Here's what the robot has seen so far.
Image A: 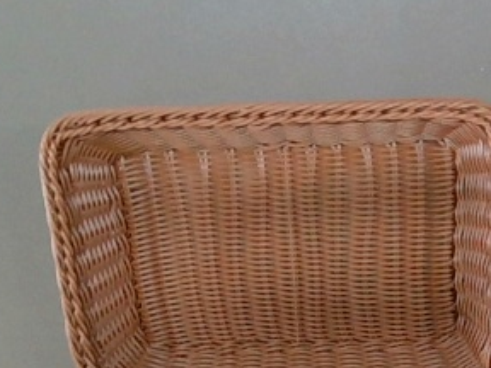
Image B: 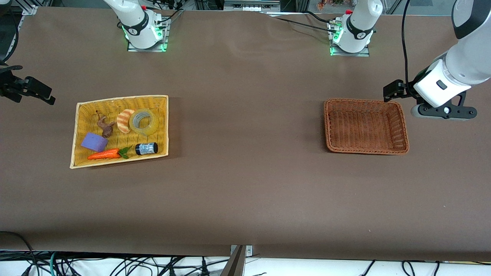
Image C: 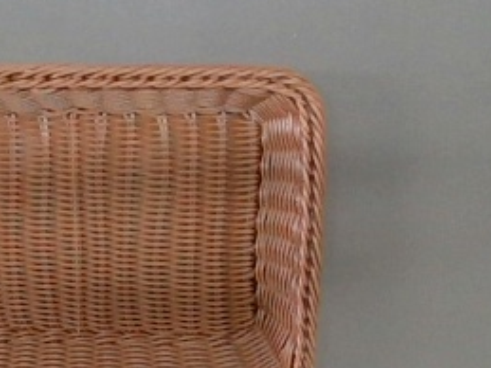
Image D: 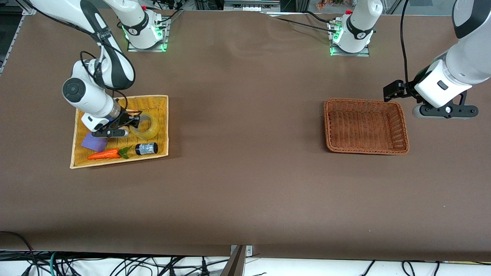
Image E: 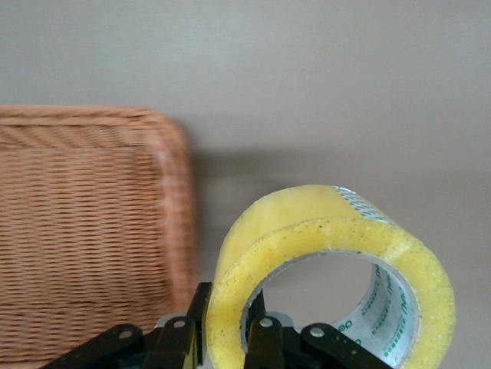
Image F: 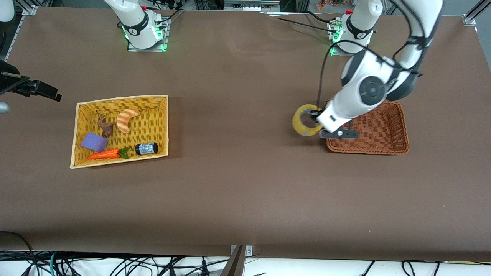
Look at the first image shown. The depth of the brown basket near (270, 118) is 0.475 m.
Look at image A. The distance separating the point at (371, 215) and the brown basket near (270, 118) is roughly 0.125 m.
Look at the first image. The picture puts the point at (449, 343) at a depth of 0.534 m.
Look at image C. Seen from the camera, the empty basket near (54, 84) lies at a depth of 0.458 m.
